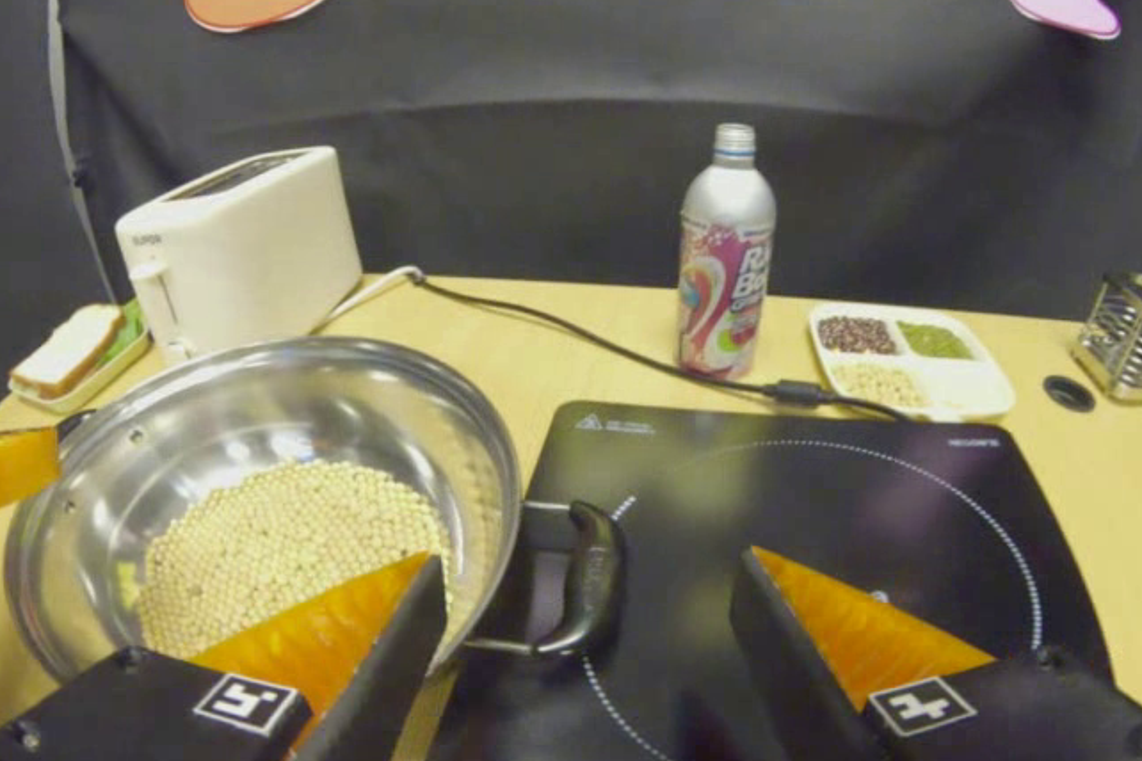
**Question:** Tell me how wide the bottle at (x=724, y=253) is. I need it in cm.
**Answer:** 6.4 centimetres.

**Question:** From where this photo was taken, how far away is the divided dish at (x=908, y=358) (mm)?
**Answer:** 410 millimetres.

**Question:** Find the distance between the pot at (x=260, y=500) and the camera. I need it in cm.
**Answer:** 29.3 centimetres.

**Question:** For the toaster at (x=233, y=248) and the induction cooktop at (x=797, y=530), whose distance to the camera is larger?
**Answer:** The toaster.

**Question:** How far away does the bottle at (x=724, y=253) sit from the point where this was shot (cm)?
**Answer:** 36.8 centimetres.

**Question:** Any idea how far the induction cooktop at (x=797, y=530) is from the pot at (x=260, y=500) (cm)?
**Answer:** 29.9 centimetres.

